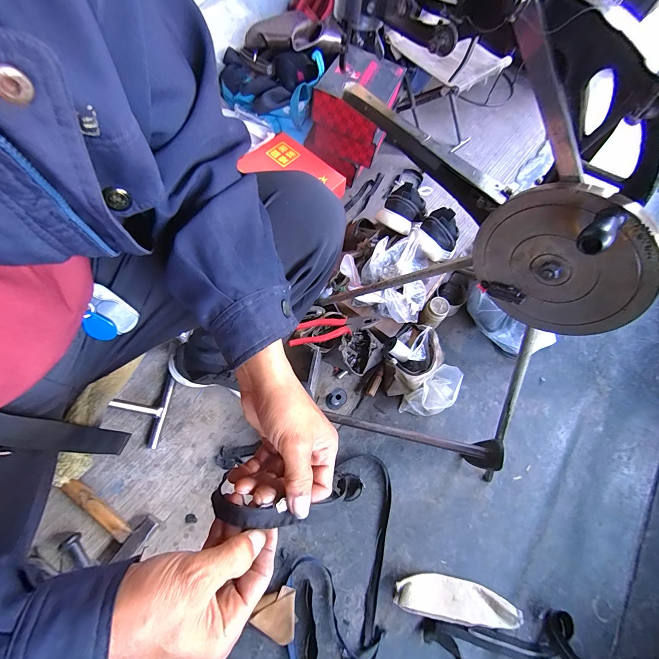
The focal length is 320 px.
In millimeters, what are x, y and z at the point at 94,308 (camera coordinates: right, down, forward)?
(-247, -22, 336)

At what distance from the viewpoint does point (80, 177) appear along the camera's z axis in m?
0.161

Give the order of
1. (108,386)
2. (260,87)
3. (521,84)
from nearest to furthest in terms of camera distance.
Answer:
(108,386) → (260,87) → (521,84)

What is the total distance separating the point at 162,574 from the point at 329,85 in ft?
2.830

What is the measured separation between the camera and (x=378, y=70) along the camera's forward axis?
0.765 m

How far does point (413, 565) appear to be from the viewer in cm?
58.4

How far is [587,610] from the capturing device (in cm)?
56.6

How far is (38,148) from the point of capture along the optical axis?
14.1cm

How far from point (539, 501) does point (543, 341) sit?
1.111 feet

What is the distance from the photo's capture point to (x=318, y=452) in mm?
295

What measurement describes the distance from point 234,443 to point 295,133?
73.6 cm

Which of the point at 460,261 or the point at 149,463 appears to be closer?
the point at 460,261

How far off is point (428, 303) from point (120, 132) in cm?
61.8

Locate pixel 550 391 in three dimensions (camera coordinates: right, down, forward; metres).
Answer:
(0.501, 0.141, 0.725)

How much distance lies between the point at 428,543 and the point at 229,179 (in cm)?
67.6

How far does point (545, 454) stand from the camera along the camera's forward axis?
0.675 metres

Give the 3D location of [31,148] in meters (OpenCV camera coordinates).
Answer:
(-0.131, -0.079, 0.140)

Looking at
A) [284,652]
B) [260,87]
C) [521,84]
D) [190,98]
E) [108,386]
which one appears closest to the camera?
[190,98]

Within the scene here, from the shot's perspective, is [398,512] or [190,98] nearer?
[190,98]

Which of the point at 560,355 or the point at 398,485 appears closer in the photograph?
the point at 398,485

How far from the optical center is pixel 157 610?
0.669ft

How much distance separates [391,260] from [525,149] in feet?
2.524

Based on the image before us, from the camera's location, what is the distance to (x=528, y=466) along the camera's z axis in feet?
2.177
